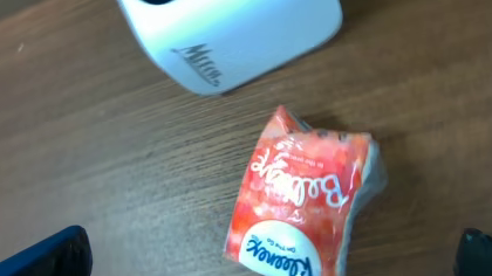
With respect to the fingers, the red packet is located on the right.
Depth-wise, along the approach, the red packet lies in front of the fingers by 5.6 cm.
